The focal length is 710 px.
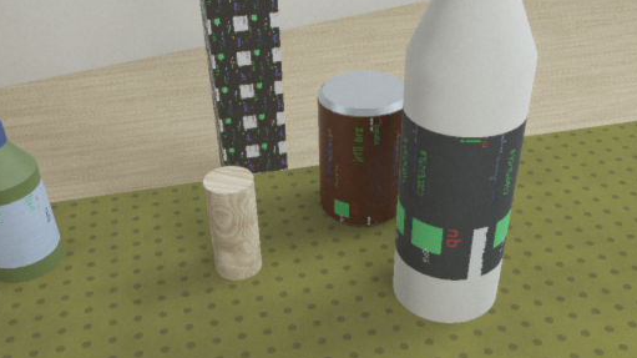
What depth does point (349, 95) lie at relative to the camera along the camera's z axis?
54.7cm

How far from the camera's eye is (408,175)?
0.451 m

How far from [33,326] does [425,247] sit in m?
0.285

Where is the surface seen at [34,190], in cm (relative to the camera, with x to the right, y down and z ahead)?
(-20.9, 0.8, 51.9)

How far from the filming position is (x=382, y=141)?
54.2cm

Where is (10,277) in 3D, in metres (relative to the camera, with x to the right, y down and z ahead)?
(-0.237, 0.076, 0.537)

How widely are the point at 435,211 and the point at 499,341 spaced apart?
10.8cm

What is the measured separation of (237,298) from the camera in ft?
1.705

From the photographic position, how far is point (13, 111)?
8.177ft

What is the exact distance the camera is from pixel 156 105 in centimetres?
250.4

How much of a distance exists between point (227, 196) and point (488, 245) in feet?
0.592

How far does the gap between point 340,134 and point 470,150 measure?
0.479 ft

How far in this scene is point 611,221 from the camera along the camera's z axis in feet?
1.928

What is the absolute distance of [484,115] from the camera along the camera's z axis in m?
0.404

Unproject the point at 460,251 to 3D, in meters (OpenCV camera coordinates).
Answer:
(0.092, 0.047, 0.458)

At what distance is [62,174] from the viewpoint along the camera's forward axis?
2145 millimetres

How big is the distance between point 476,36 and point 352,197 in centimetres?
21.2
